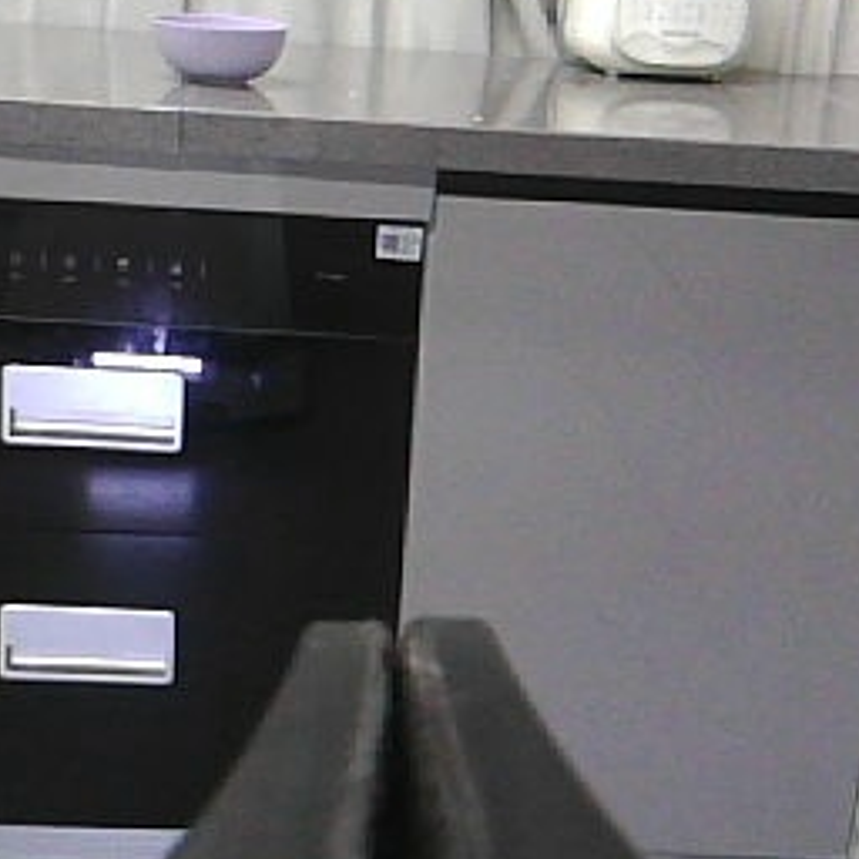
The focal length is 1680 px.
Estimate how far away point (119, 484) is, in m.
1.559
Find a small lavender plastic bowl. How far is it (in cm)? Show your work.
Location: (213, 45)
Edge pixels: (159, 48), (280, 48)
Size in the image = 280 − 159 = 121 px
Actual size ≈ 11.8 cm
Depth = focal length × actual size / size in the image = 1680 × 11.8 / 121 = 163.8 cm
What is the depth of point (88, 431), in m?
1.543
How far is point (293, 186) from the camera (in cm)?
141.2
